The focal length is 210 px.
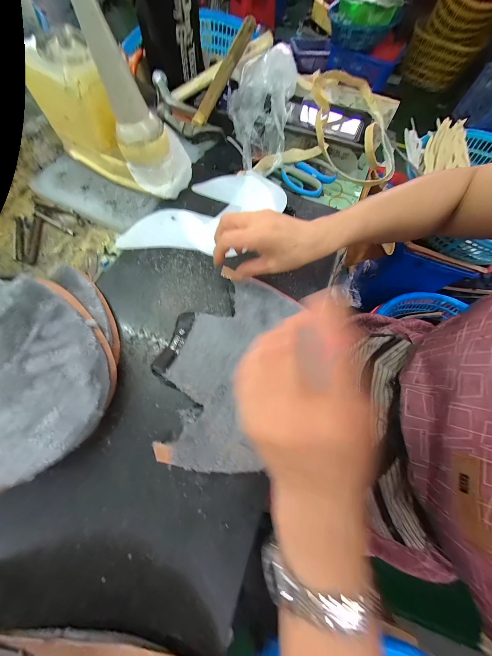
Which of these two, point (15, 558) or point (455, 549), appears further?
point (15, 558)

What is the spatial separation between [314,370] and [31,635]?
0.297m

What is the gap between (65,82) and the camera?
26.4 cm

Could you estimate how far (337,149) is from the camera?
404 mm

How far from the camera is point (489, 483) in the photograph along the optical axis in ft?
0.501

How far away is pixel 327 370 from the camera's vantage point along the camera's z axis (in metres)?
0.106

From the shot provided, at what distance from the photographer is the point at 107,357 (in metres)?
0.233

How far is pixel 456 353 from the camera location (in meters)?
0.206

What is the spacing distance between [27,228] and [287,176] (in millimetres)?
457

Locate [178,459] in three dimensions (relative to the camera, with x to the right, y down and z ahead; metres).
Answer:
(-0.066, 0.129, 0.210)

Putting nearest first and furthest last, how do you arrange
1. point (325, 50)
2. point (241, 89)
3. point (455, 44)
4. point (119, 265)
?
point (119, 265)
point (241, 89)
point (455, 44)
point (325, 50)

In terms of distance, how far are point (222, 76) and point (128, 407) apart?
0.569 metres

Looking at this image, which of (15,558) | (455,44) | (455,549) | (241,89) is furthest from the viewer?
(455,44)

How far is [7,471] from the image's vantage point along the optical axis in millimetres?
179

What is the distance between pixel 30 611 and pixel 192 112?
0.698m

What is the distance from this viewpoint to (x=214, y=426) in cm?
22.7

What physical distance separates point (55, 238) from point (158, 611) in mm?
488

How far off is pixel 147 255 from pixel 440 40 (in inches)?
93.40

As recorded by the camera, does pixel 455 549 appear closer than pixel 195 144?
Yes

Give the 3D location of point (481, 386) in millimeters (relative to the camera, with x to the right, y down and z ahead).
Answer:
(198, 49, 180)

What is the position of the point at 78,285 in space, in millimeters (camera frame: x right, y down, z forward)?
(-215, -54, 274)

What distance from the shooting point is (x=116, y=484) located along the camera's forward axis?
0.712 ft
